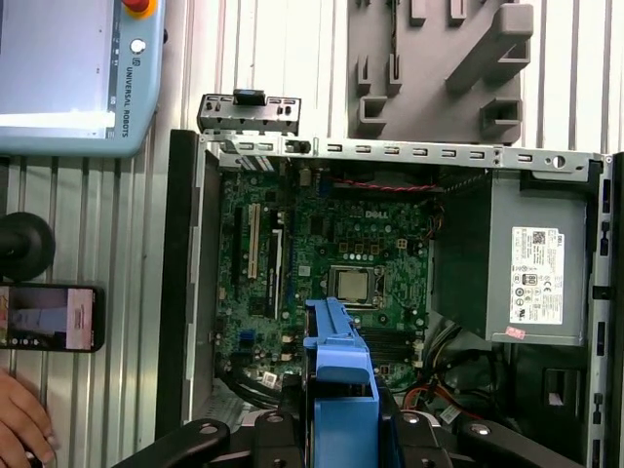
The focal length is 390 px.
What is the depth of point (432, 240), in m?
0.46
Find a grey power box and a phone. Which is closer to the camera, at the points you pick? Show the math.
Grey power box: at (526, 264), depth ≈ 30.9 cm
Phone: at (49, 316), depth ≈ 45.7 cm
Depths: 30.9 < 45.7
Answer: grey power box
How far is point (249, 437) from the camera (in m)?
0.11
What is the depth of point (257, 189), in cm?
45.3
